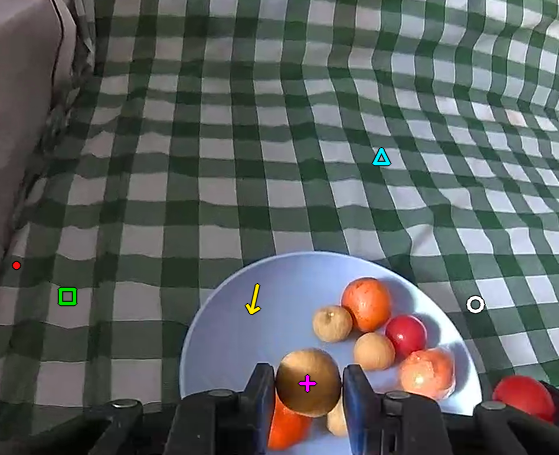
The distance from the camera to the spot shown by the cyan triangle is four hundred thirty-eight millimetres.
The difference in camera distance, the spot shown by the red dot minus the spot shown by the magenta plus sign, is one hundred forty-seven millimetres.
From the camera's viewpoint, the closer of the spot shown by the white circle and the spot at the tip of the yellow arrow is the spot at the tip of the yellow arrow.
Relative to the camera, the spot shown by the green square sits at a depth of two hundred seventy millimetres.
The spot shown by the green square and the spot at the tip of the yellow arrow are one hundred twenty-seven millimetres apart.
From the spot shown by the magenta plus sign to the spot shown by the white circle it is two hundred fifty-nine millimetres.
